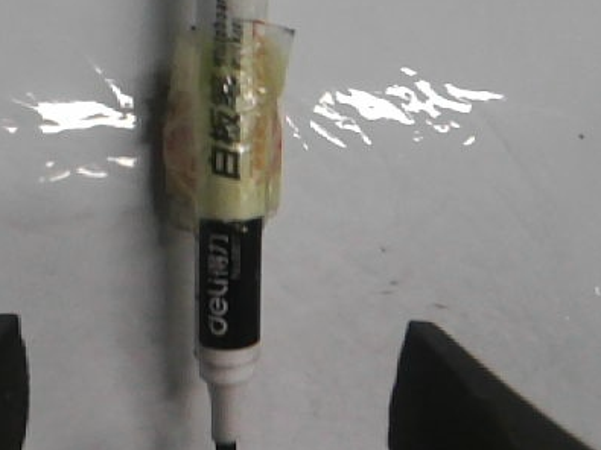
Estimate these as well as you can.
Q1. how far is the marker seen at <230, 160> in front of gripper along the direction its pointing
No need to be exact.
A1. Roughly 5 cm.

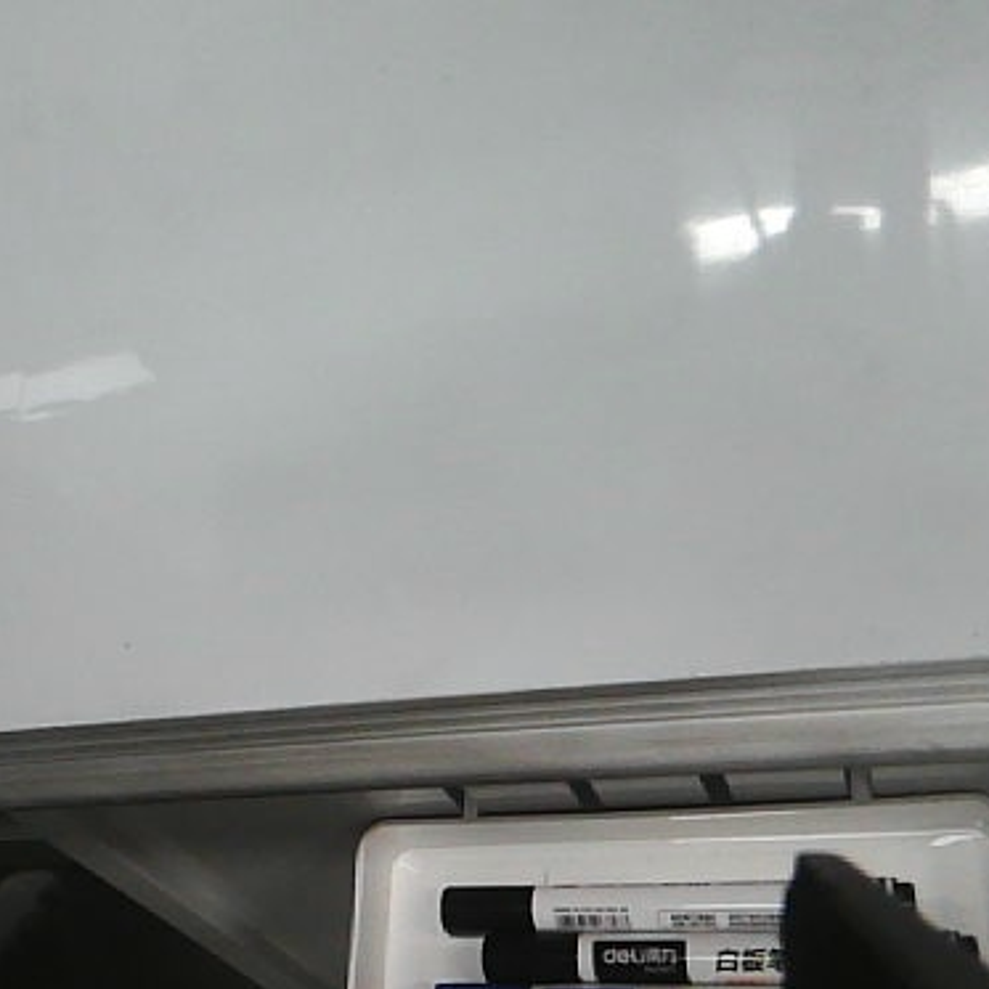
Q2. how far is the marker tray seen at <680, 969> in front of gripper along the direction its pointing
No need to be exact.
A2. Roughly 24 cm.

